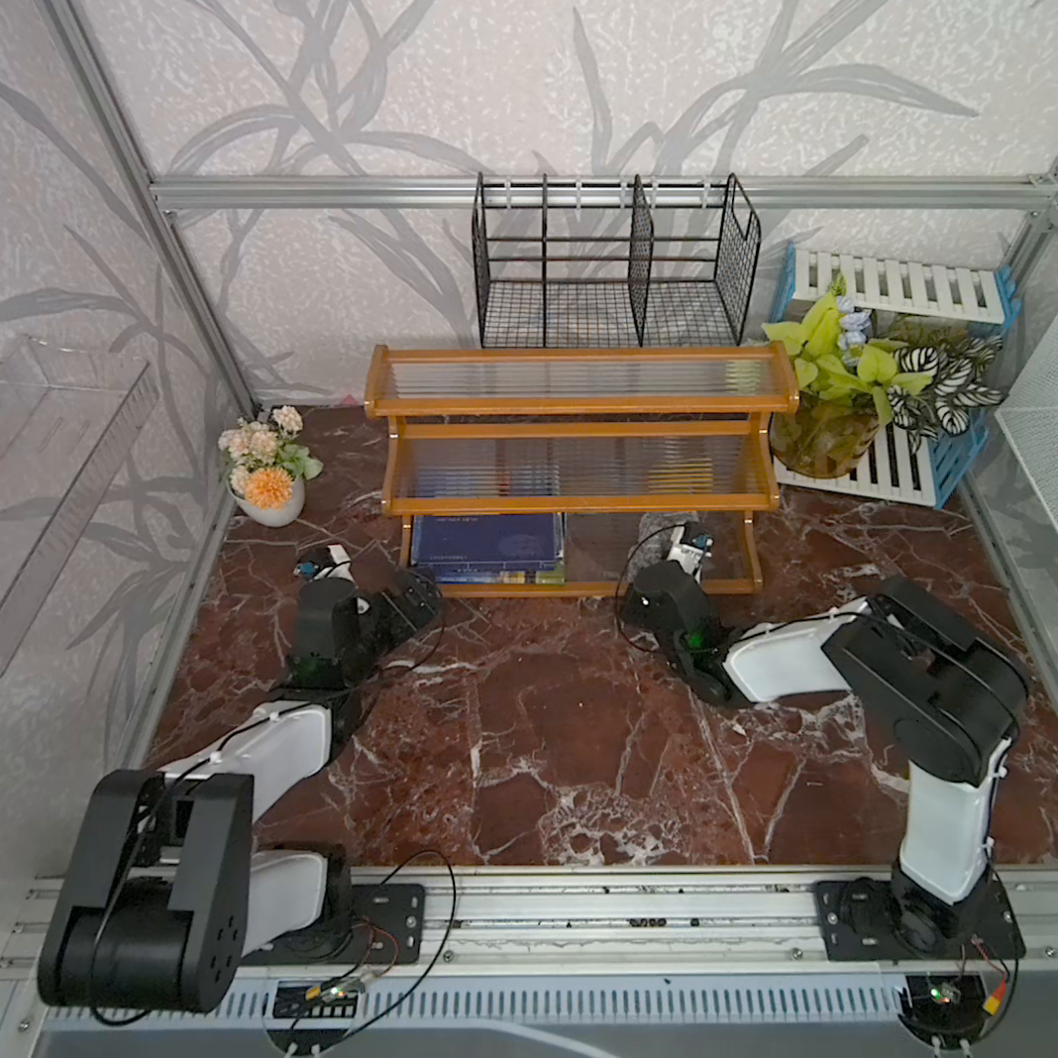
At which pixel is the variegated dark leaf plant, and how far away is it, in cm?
(954, 360), 91.3 cm
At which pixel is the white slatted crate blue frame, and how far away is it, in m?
(898, 296), 0.987 m
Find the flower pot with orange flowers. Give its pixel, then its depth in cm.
(267, 473), 99.9 cm
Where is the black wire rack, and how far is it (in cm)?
(561, 261), 107.1 cm
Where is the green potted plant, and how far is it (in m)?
(845, 386), 0.927 m
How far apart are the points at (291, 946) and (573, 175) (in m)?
0.92
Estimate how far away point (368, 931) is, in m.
0.74
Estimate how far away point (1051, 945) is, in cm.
73.6
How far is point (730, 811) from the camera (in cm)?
82.4
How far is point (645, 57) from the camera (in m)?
0.86
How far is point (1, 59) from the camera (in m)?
0.74
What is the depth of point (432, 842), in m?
0.81
